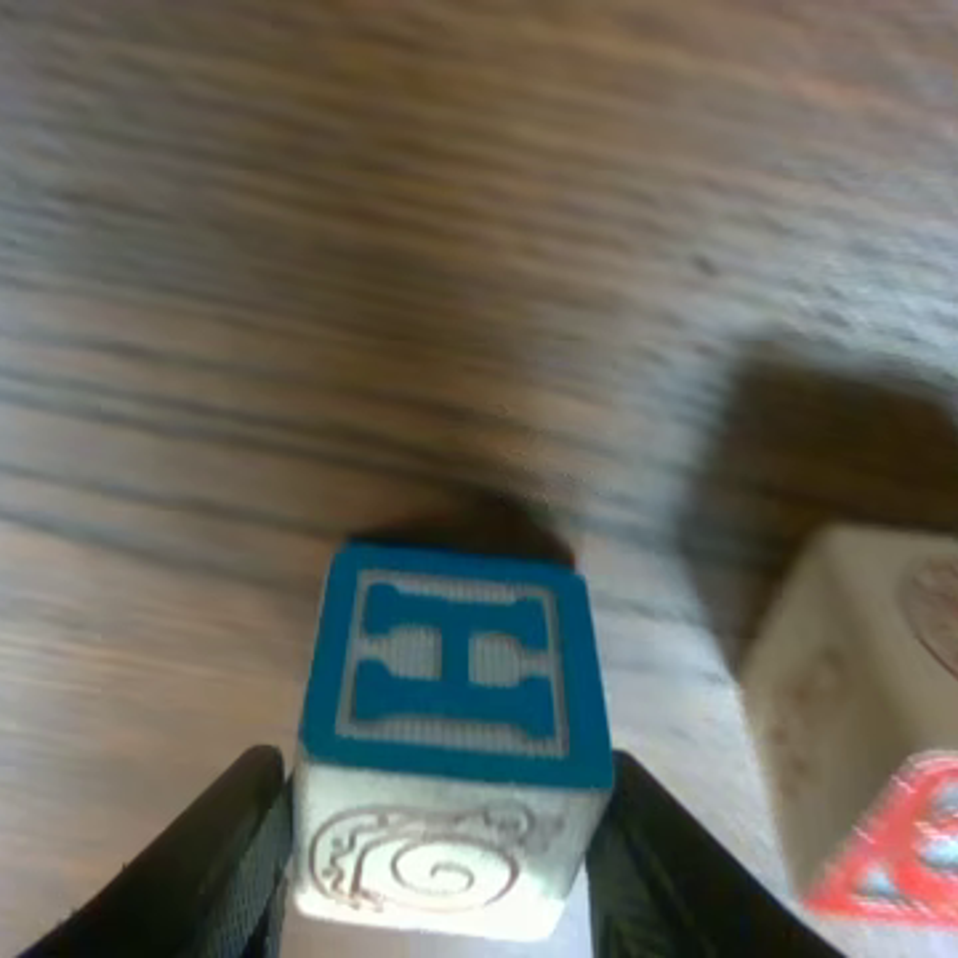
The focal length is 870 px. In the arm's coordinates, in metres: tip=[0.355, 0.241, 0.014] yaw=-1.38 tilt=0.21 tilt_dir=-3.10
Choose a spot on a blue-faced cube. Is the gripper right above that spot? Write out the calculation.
Blue-faced cube: at (456, 754)
Going straight down, the gripper lands at: (432, 792)
Gap right in the picture: about 0.003 m
Gap up in the picture: about 0.015 m
Picture right, in the arm's axes = (cos(yaw), sin(yaw)) = (cos(-1.38), sin(-1.38)) = (0.190, -0.982)
Picture up, in the arm's axes = (-sin(yaw), cos(yaw)) = (0.982, 0.190)
Move = gap right * picture right + gap up * picture up = 0.003 * (0.190, -0.982) + 0.015 * (0.982, 0.190) = (0.015, 0.000) m
Target = tip + move = (0.355, 0.241) + (0.015, 0.000) = (0.370, 0.241) m
Length of the move = sqrt(0.015^2 + 0.000^2) = 0.015 m
Lined up (within 0.02 m)? 0.015 < 0.02, so yes
